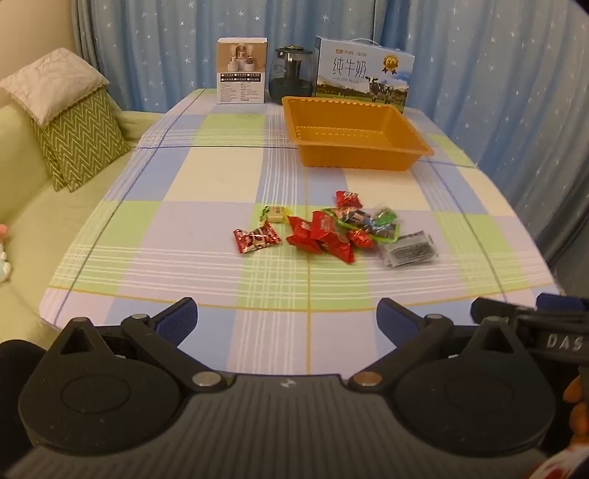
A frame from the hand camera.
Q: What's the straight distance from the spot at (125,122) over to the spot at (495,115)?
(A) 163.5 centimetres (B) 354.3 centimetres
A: A
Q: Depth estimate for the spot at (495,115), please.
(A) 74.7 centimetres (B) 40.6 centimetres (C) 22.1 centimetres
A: A
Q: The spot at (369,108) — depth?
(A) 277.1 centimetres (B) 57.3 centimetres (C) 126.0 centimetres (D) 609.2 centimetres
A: B
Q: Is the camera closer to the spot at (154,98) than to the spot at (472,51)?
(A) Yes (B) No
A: B
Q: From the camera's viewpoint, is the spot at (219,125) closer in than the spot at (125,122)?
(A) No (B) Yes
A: B
